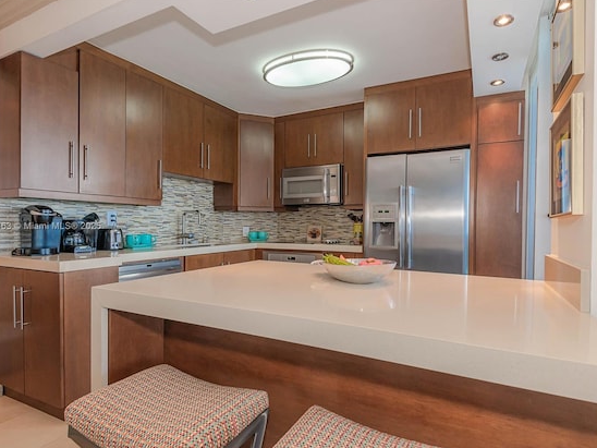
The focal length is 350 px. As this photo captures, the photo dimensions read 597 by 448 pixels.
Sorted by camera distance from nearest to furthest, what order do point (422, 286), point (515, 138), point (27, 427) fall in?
point (422, 286), point (27, 427), point (515, 138)

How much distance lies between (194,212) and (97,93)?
59.4 inches

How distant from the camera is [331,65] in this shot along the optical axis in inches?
96.6

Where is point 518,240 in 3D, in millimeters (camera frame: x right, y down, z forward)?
(1779, 133, 2739)

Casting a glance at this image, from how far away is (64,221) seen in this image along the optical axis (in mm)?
2558

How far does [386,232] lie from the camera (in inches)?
124

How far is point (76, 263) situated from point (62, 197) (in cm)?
61

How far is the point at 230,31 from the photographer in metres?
2.31

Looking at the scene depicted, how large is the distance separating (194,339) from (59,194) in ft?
5.59

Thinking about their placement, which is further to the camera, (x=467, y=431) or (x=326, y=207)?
(x=326, y=207)

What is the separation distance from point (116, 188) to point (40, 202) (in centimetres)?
48

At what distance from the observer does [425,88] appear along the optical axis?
302 cm

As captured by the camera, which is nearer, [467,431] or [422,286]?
[467,431]

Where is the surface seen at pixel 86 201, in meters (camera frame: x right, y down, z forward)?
(-1.53, -0.16, 2.57)

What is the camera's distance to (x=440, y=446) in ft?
2.80

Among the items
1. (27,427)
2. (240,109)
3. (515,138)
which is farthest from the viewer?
(240,109)

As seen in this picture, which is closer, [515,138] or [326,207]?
[515,138]

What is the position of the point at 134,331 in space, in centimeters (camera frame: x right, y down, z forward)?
(-57, 38, 122)

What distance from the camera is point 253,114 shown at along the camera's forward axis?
13.3 ft

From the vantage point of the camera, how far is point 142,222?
10.6 feet

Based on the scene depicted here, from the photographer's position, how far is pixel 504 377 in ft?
1.99

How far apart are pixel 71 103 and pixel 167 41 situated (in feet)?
2.52

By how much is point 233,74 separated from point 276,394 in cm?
267
